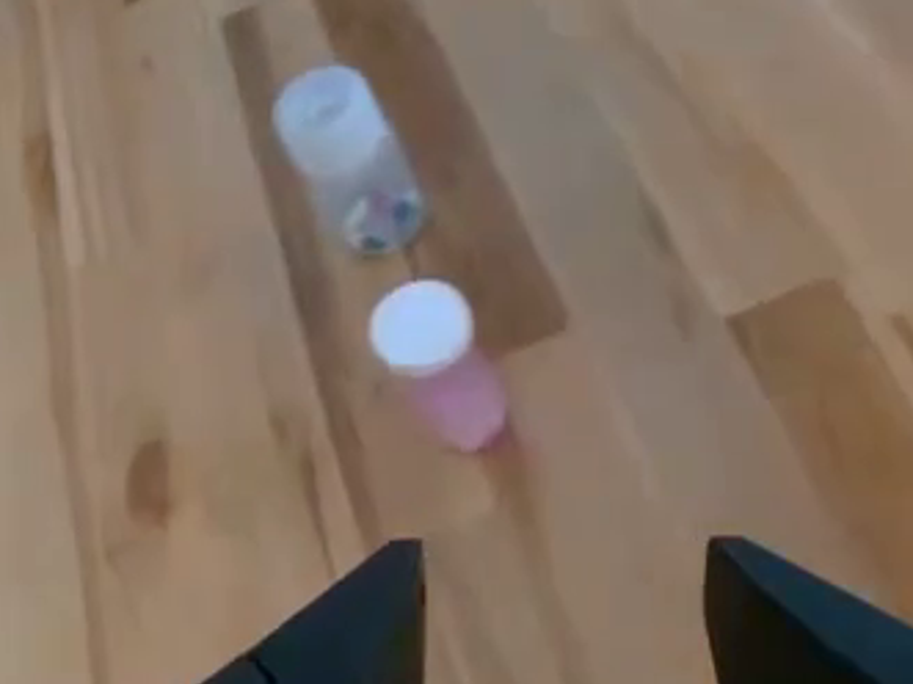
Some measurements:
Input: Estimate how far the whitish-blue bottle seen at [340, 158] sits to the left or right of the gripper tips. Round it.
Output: Left 6 cm.
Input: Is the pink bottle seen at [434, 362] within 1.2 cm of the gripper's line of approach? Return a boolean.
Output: False
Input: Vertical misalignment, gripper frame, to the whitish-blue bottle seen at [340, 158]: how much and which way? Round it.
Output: Up 4 cm.
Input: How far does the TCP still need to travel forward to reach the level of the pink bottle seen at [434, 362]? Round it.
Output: 13 cm.
